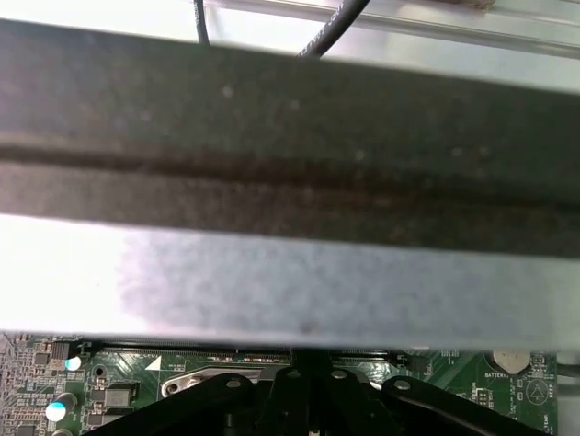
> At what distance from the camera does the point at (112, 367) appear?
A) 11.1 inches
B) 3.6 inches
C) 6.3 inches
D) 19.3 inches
C
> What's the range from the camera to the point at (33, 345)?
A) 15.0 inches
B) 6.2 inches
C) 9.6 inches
B
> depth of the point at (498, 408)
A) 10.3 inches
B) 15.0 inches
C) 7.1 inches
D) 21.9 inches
C
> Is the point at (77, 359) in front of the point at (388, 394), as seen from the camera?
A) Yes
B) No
B
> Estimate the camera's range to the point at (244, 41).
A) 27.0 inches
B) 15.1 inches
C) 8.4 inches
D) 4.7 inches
C
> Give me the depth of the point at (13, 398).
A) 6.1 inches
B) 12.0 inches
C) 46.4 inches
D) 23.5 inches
A
